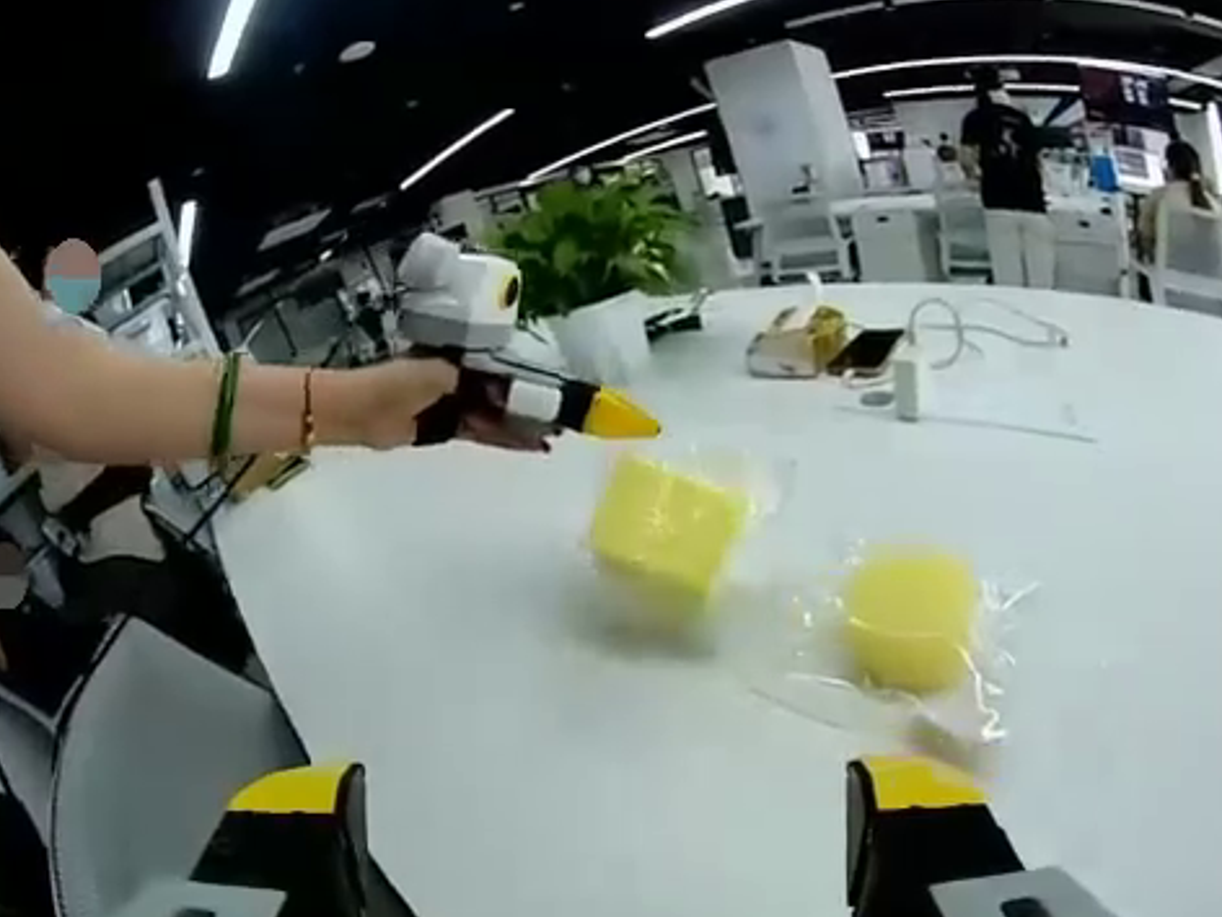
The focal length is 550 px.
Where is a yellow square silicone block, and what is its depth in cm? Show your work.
Position in the image: (669, 521)
Edges: (598, 500), (727, 559)
Size in the image = sqrt((727 - 598)^2 + (559 - 500)^2) = 142 px
True size: about 9.5 cm
Depth = focal length * true size / size in the image = 550 * 9.5 / 142 = 36.8 cm
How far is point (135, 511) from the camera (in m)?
0.851
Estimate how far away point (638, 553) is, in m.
0.350
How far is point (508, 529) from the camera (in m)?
0.542
